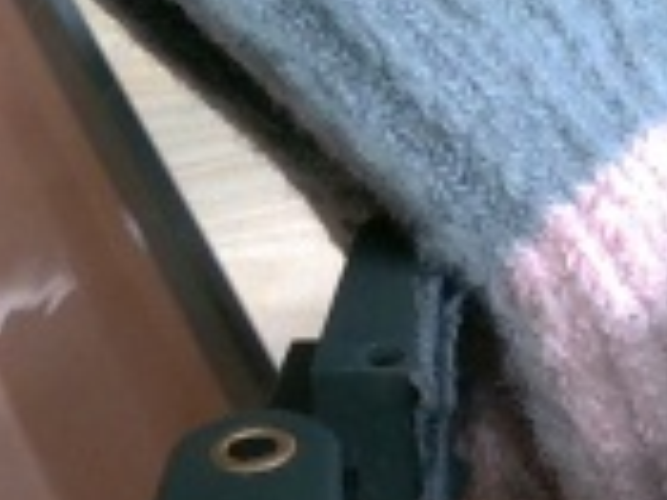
Question: Could you estimate how far the spot at pixel column 650, row 230 is from the camera?
Answer: 0.100 meters.

Question: What's the distance to the spot at pixel column 607, row 245 from the camera position?
Answer: 0.095 meters.

Question: How do the spot at pixel column 154, row 88 and the spot at pixel column 54, row 278 compare, which is closer to the camera?
Answer: The spot at pixel column 54, row 278.

Question: Which would the camera see as farther away: the spot at pixel column 555, row 230 or the spot at pixel column 664, row 102?
Answer: The spot at pixel column 664, row 102.

Question: Find the distance between the spot at pixel column 54, row 278 and the spot at pixel column 664, row 102.
Answer: 0.137 meters.

